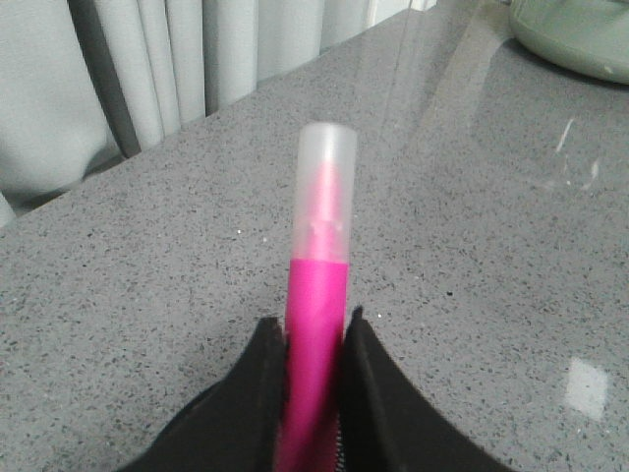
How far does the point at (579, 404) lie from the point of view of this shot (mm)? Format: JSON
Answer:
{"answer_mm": 256}
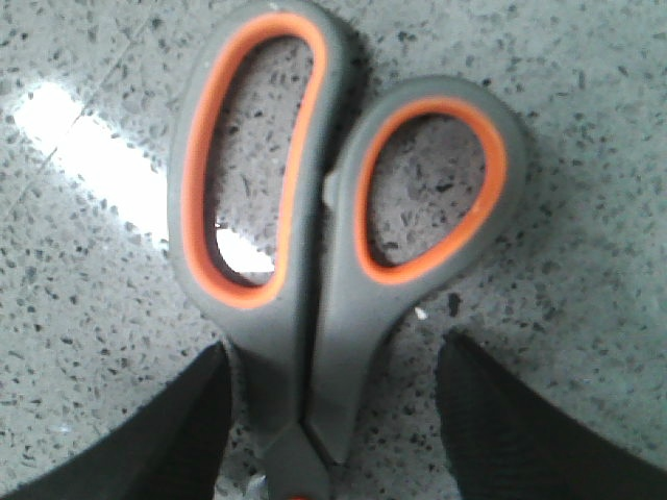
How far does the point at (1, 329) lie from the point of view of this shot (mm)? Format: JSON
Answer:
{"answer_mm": 128}
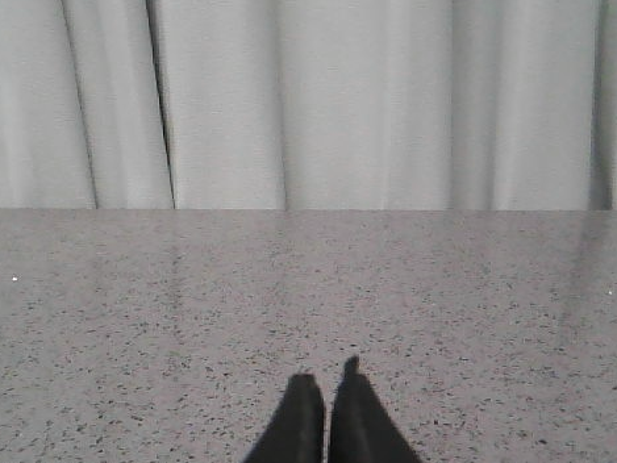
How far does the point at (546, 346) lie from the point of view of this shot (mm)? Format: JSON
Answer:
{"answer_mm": 360}
